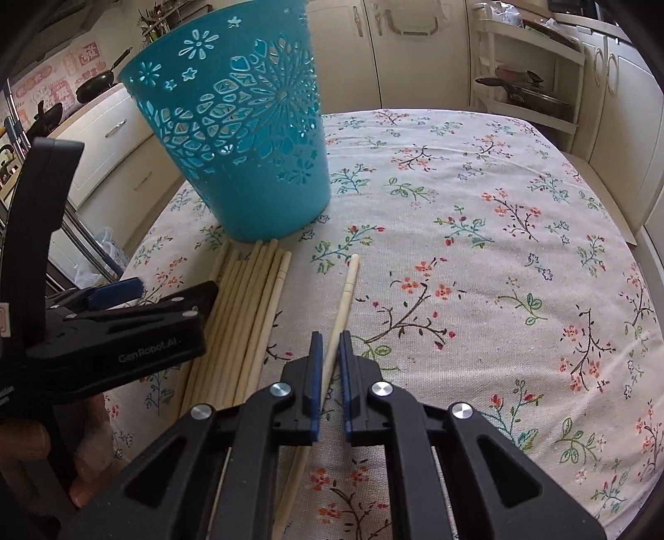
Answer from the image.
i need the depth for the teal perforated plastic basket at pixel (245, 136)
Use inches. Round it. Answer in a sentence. Relative to the camera, the teal perforated plastic basket at pixel (245, 136) sits at a depth of 4 in.
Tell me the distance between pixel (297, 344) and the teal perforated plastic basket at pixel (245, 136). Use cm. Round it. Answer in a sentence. The vector from pixel (297, 344) to the teal perforated plastic basket at pixel (245, 136) has a length of 12 cm.
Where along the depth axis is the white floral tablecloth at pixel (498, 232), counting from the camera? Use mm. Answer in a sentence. In camera coordinates, the white floral tablecloth at pixel (498, 232) has a depth of 150 mm.
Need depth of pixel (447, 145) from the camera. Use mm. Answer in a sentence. Relative to the camera, pixel (447, 145) sits at a depth of 224 mm.
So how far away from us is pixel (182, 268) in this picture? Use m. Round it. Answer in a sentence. Pixel (182, 268) sits 0.19 m from the camera.
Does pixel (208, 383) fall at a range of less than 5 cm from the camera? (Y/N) N.
